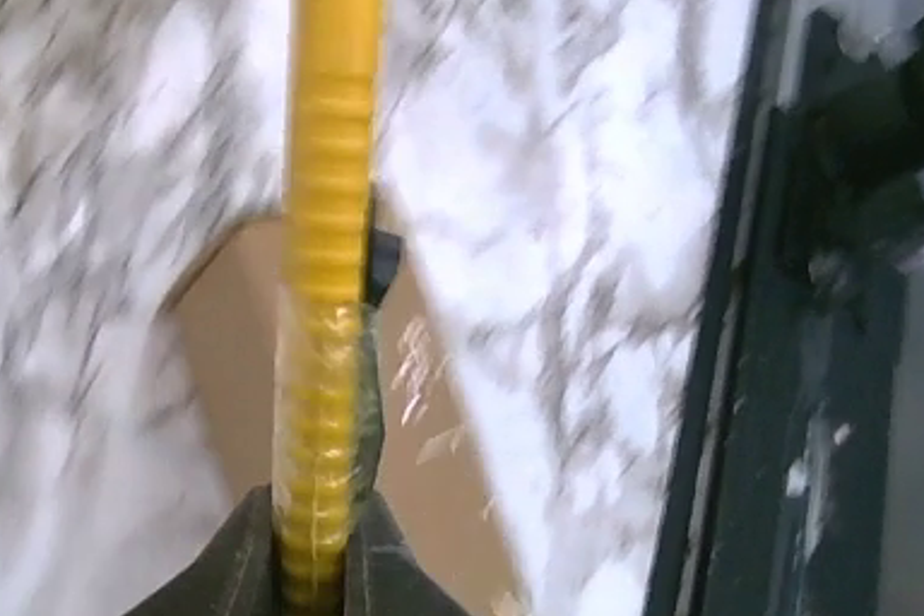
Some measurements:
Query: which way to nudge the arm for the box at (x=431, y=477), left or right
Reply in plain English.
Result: Confirmed: right.
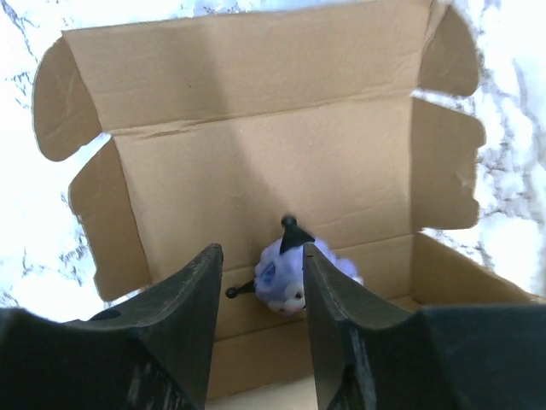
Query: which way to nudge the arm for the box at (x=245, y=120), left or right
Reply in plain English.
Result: Confirmed: left.
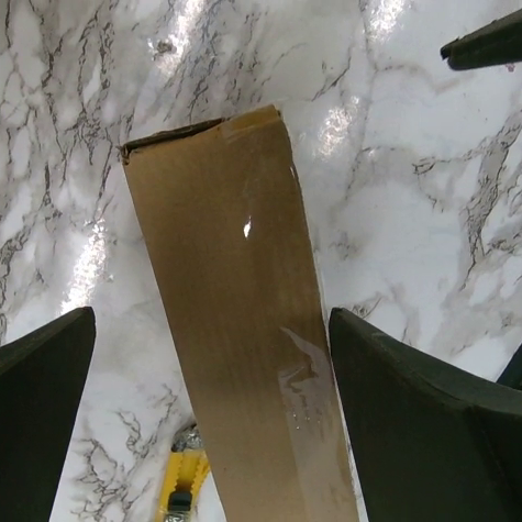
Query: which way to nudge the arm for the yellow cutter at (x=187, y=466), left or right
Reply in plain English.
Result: Confirmed: left.
